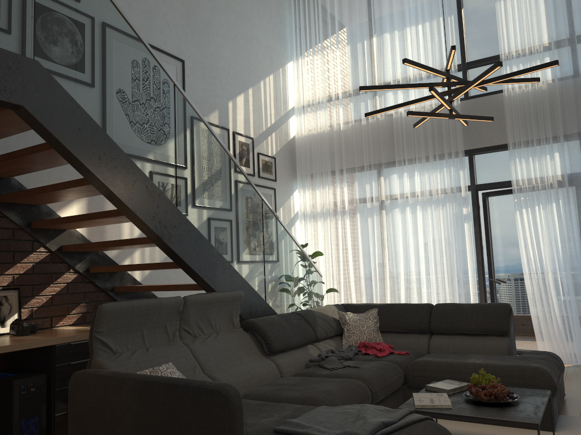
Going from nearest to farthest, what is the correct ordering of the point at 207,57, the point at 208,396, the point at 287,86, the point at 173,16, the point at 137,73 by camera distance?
the point at 208,396, the point at 137,73, the point at 173,16, the point at 207,57, the point at 287,86

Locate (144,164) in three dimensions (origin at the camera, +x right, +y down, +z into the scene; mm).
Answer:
(-948, -346, 3278)

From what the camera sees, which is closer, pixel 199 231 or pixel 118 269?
pixel 199 231

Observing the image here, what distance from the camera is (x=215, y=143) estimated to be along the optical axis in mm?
3919

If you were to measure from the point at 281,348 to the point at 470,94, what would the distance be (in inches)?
168

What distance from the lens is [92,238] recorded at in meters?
4.24

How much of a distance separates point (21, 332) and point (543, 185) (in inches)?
203

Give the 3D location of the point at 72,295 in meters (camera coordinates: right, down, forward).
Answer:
(-1.75, 0.63, 4.04)

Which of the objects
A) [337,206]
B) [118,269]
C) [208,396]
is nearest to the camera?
[208,396]

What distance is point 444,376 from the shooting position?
358 centimetres

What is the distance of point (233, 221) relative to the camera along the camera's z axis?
158 inches

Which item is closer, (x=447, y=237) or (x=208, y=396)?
(x=208, y=396)

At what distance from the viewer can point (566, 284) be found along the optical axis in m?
5.34

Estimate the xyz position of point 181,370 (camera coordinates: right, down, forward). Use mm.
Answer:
(-643, 900, 2962)

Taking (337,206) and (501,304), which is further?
(337,206)

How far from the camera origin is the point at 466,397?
9.23 feet

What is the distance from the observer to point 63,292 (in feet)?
13.0

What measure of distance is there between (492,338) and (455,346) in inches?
11.9

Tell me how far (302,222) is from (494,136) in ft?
8.87

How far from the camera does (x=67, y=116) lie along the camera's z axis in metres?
2.77

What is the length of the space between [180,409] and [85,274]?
235cm

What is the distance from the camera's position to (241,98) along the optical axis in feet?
20.6

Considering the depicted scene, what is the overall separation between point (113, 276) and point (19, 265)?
84 centimetres
